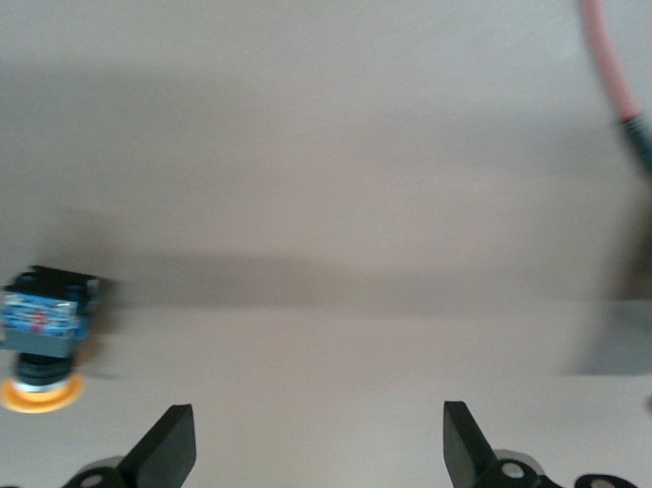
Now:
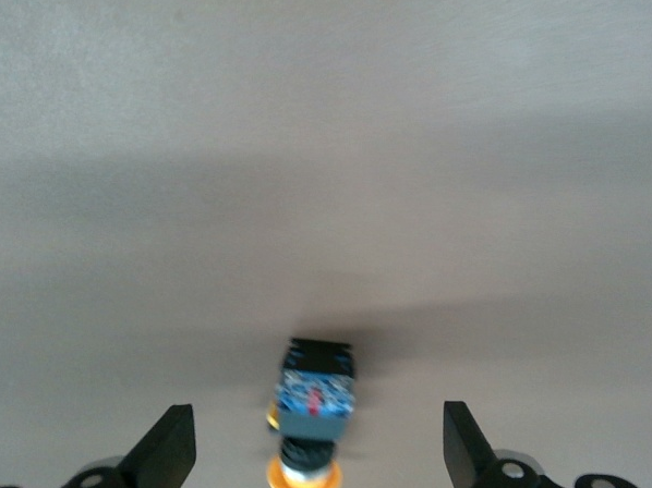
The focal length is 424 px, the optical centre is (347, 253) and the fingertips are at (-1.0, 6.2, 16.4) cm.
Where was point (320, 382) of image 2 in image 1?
[42, 305]
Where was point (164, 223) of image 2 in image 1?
out of view
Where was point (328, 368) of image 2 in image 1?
[54, 293]
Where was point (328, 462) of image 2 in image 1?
[65, 378]
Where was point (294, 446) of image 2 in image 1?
[27, 362]
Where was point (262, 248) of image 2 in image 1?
out of view
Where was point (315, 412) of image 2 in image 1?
[36, 330]
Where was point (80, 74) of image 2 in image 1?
out of view
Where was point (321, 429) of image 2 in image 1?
[43, 346]
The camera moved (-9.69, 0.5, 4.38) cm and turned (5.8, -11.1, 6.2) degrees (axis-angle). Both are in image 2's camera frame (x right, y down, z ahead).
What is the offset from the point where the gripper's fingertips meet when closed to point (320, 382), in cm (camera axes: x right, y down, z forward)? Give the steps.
Match in image 1: (42, 305)
Lens distortion: small
Without the rotation = (42, 305) rotated by (-5.8, 11.1, -6.2) degrees = (157, 367)
Shift in x = 157 - 320 = -163 px
Pixels from centre = 157 - 347 = -190 px
Depth = (focal length * move right - pixels from centre * move ahead) / shift = (424 * (-9.69) - (-190) * 4.38) / (-163) = (-4108.56 - (-832.2)) / (-163) = -3276.36 / (-163) = 20.1 cm
Right of the camera = (x - centre x) * depth / focal length = (320 - 347) * 20.1 / 424 = -1.3 cm
Down from the camera = (y - centre y) * depth / focal length = (382 - 253) * 20.1 / 424 = 6.1 cm
From the fingertips = (right, down, depth) - fingertips = (-1.3, 6.1, 20.1) - (-1.0, 6.2, 16.4) = (-0.3, -0.1, 3.7) cm
Between the fingers? no
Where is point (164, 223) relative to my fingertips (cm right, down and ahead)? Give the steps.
Match in image 1: out of view, so can't triangulate
Depth by eye: about 19.7 cm
Right of the camera = (x - centre x) * depth / focal length = (164 - 347) * 19.7 / 424 = -8.5 cm
Down from the camera = (y - centre y) * depth / focal length = (223 - 253) * 19.7 / 424 = -1.4 cm
From the fingertips = (right, down, depth) - fingertips = (-8.5, -1.4, 19.7) - (-1.0, 6.2, 16.4) = (-7.5, -7.6, 3.3) cm
Between the fingers? no
